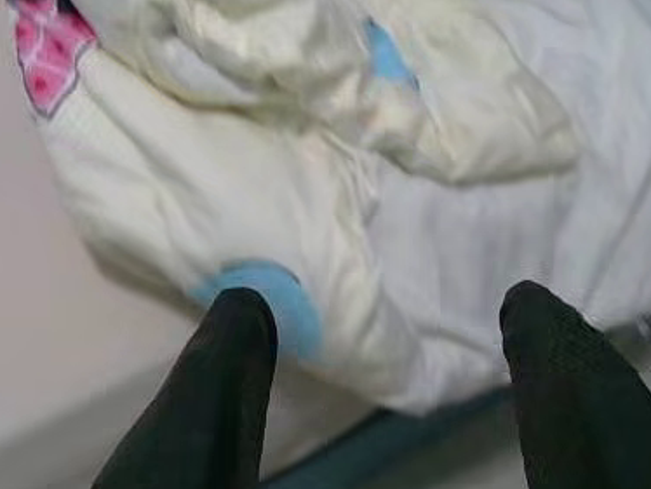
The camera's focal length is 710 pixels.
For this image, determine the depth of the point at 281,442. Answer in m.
0.539
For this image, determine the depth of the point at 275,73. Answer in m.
0.417
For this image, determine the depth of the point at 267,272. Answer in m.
0.397
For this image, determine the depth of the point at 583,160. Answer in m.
0.505
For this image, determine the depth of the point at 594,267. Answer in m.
0.505
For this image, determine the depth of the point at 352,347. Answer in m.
0.404
